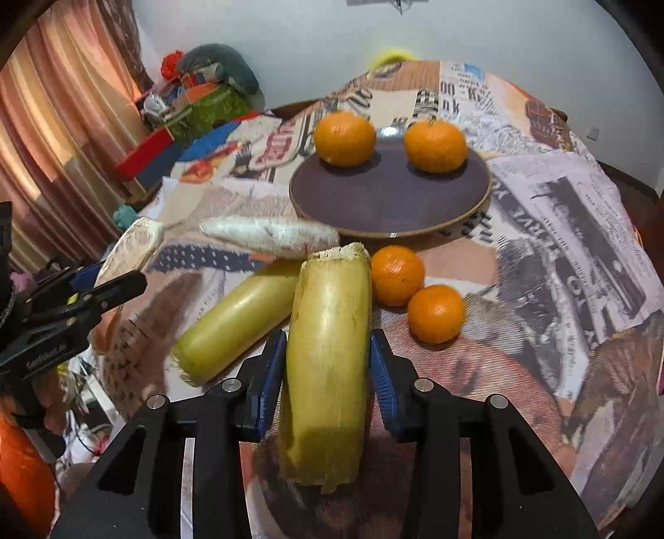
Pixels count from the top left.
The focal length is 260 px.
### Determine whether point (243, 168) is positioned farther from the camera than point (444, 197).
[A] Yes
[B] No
[A] Yes

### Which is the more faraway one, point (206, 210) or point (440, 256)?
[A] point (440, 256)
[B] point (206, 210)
[B] point (206, 210)

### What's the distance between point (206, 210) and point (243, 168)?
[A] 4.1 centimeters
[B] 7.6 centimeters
[B] 7.6 centimeters

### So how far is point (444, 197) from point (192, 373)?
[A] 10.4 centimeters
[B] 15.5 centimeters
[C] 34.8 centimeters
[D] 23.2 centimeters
[D] 23.2 centimeters

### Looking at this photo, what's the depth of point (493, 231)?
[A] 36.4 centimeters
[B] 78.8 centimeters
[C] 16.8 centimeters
[C] 16.8 centimeters

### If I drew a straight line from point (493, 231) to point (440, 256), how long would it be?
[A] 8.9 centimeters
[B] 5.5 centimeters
[B] 5.5 centimeters

